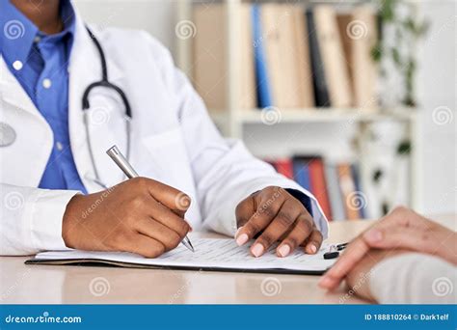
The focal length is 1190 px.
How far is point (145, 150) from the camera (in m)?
1.545
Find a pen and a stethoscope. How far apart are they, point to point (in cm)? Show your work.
Pen: pixel (134, 174), depth ~ 120.7 cm
Stethoscope: pixel (88, 105), depth ~ 147.4 cm
Offset in the image plane ~ 11.4 cm
Depth offset = 147.4 - 120.7 = 26.7 cm
Distance = sqrt(offset in the image plane**2 + depth offset**2) = sqrt(11.4**2 + 26.7**2) = 29.0 cm
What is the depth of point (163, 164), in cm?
154.9
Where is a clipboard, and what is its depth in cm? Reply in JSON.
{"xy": [199, 259], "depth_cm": 113.4}
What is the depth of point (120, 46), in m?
1.631
